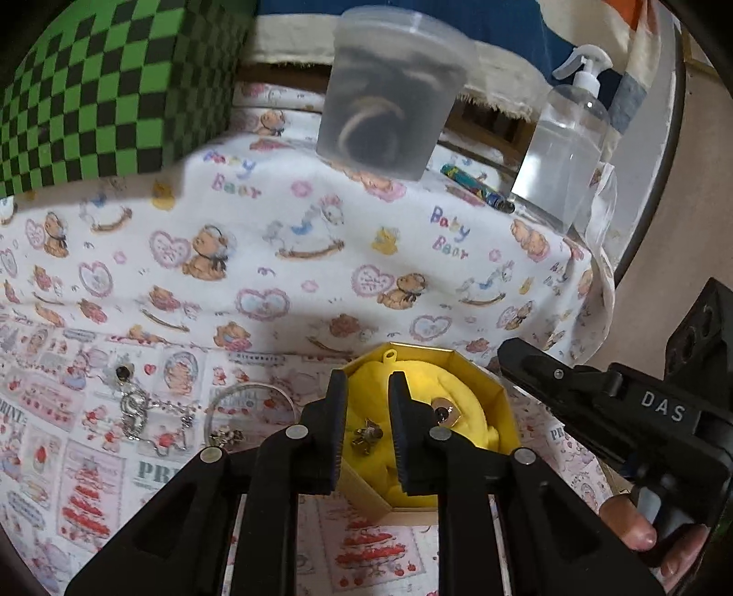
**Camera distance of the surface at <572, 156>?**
18.0 cm, roughly.

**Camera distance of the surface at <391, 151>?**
14.8 cm, roughly.

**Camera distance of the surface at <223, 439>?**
14.5 cm, roughly.

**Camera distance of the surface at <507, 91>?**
15.0 cm, roughly.

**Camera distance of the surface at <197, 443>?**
13.6 cm, roughly.

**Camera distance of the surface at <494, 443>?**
15.7 cm, roughly.

